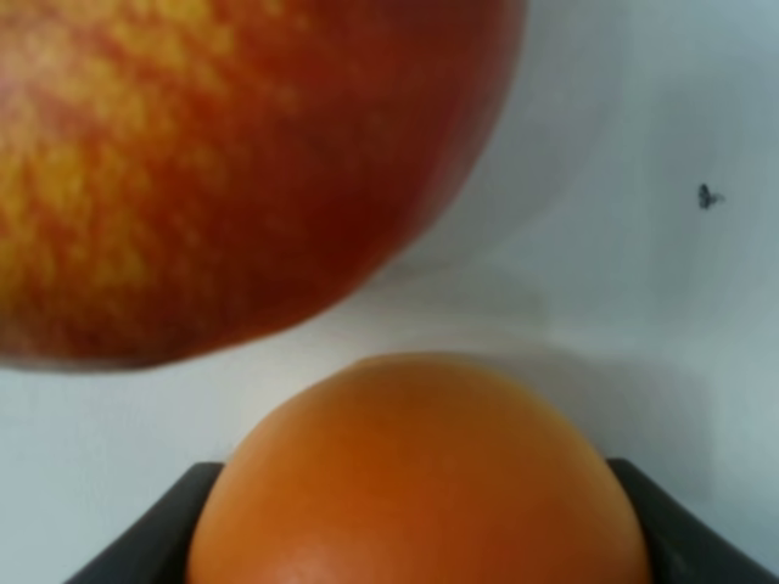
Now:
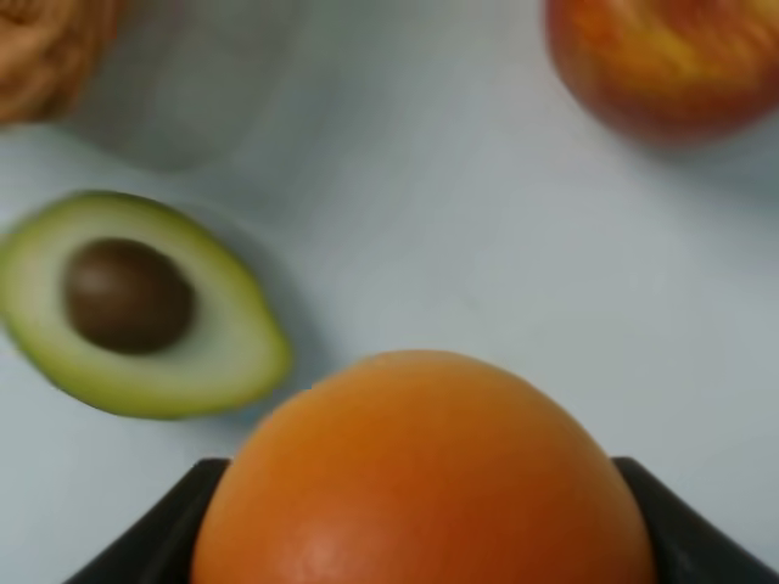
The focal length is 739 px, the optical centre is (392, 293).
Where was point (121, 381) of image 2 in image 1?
out of view
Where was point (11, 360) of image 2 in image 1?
out of view
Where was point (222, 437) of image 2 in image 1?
out of view
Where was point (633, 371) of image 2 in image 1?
out of view
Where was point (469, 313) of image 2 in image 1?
out of view
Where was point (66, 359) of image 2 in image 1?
out of view
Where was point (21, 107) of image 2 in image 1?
out of view
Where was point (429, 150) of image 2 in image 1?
out of view
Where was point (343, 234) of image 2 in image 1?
out of view
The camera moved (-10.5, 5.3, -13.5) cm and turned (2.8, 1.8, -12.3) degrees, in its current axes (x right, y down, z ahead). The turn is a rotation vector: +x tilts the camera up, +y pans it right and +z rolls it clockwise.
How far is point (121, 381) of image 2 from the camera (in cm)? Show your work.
Same point in image 1: out of view, so can't triangulate
Depth by eye ≈ 24.1 cm
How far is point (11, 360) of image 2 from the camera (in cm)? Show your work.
Same point in image 1: out of view, so can't triangulate
Depth by eye ≈ 27.2 cm
